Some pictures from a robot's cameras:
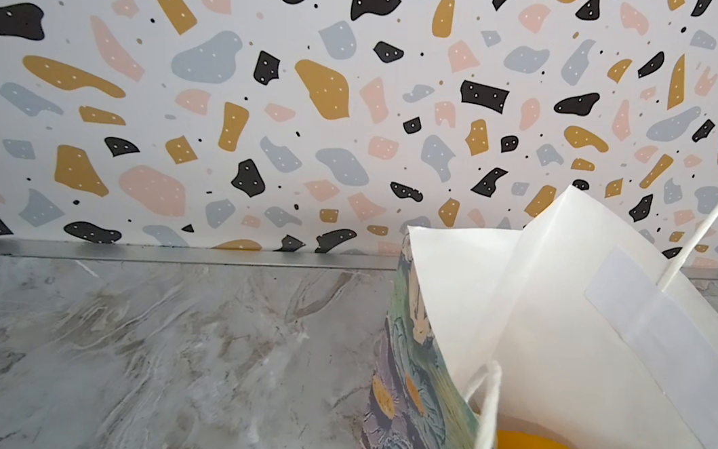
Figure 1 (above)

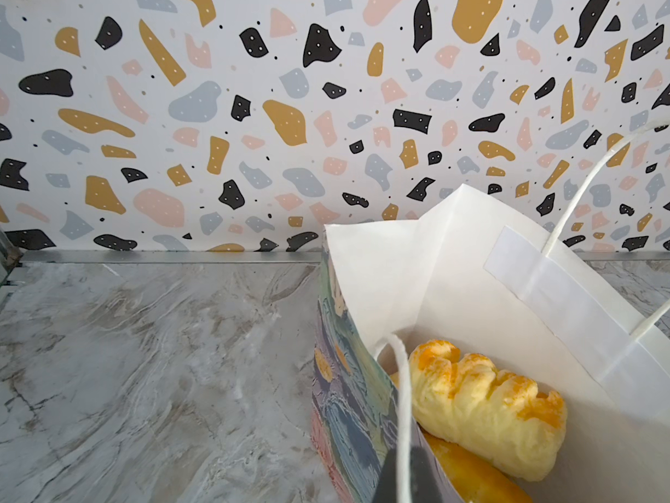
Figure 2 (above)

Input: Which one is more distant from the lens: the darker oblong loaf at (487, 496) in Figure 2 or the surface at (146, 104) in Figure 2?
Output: the surface at (146, 104) in Figure 2
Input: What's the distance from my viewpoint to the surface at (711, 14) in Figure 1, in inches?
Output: 16.4 inches
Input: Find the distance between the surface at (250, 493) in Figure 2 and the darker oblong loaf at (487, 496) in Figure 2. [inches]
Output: 9.5 inches
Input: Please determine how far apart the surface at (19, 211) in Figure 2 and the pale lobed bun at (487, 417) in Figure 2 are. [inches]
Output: 23.7 inches
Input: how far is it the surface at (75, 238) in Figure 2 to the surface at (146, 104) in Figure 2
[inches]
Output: 9.0 inches
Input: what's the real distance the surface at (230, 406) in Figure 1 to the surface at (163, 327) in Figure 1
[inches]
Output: 4.3 inches
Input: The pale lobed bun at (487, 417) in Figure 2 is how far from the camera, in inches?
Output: 8.3 inches
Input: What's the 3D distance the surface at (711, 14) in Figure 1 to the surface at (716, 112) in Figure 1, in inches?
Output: 4.6 inches
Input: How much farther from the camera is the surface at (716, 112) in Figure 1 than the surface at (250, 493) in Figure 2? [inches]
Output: 4.7 inches
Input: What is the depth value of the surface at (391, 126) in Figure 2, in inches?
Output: 19.2 inches
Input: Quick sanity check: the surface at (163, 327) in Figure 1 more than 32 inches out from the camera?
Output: no
